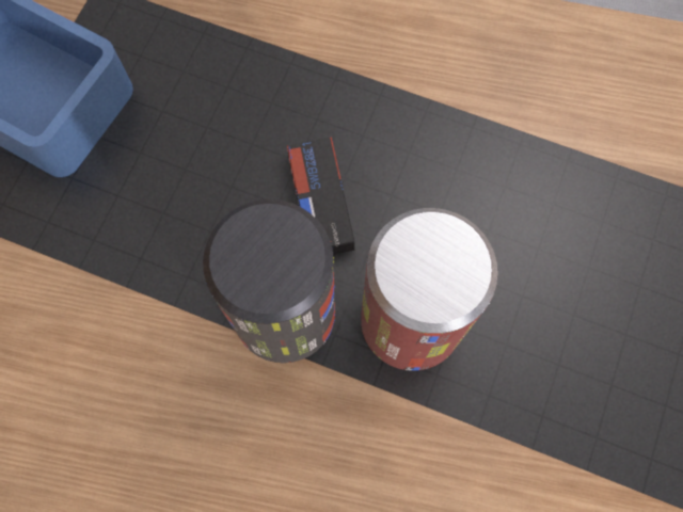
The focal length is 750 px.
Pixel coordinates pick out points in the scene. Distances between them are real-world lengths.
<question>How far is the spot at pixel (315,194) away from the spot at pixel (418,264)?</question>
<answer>5.6 inches</answer>
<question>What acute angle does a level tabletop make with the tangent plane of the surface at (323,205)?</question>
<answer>0 degrees</answer>
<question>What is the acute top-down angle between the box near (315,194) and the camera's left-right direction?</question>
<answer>78 degrees</answer>
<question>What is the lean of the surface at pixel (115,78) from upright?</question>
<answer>0 degrees</answer>
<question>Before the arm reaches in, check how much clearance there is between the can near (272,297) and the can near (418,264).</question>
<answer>0.7 inches</answer>
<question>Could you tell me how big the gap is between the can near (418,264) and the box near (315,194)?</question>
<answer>1.1 inches</answer>
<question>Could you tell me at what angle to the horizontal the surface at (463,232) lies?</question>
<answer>0 degrees</answer>
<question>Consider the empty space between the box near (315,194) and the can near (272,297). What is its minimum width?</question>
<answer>0.3 inches</answer>
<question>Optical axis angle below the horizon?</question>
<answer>72 degrees</answer>
